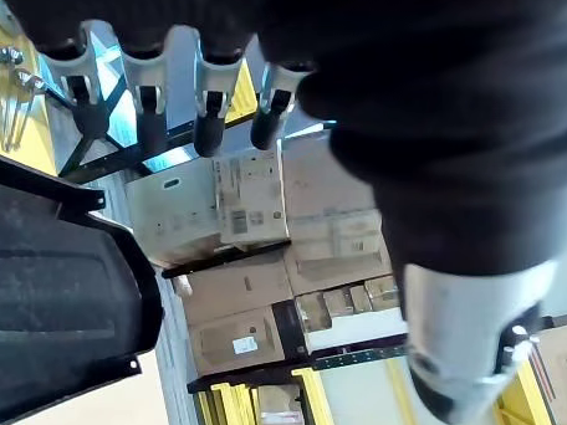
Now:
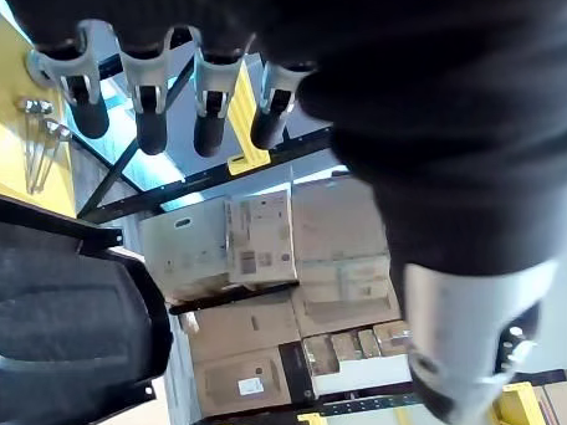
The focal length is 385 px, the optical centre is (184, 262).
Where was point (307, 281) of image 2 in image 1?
[299, 239]
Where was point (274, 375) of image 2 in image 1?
[267, 334]
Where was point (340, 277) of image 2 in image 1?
[332, 233]
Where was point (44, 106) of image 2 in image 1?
[13, 55]
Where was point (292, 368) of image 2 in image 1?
[285, 326]
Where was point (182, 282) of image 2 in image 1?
[173, 245]
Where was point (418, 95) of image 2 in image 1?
on the gripper
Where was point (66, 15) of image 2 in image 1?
on the gripper
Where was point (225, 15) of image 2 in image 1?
on the gripper
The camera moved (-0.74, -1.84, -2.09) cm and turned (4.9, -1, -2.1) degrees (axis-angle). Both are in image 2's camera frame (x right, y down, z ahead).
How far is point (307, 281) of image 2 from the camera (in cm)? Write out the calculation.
Same point in image 1: (299, 239)
Lens distortion: small
Corrected for the turn = (299, 239) rotated by (-4.9, 1, 2.1) degrees = (306, 276)
Parallax in y = 276 - 281 = -5 px, too small to triangulate
Estimated depth ≈ 134.9 cm
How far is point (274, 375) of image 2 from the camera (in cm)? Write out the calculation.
Same point in image 1: (267, 334)
Lens distortion: small
Corrected for the turn = (267, 334) rotated by (-4.9, 1, 2.1) degrees = (272, 372)
Parallax in y = 372 - 375 = -3 px, too small to triangulate
Estimated depth ≈ 155.4 cm
